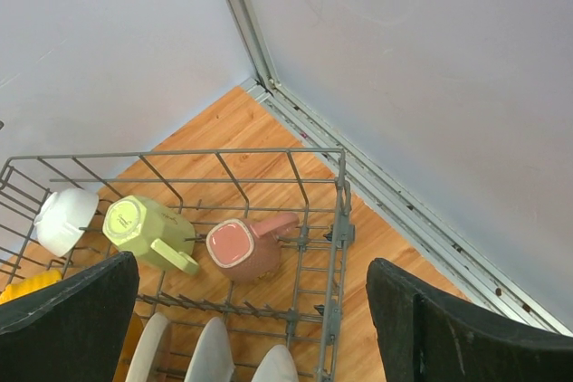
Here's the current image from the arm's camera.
Straight-line range from the fingertips to the pale-green mug at [149, 233]: 343 mm.
With the gripper as reference, the pink mug at [248, 247] sits to the left.
To be level with the pink mug at [248, 247], the gripper must still advance 157 mm.
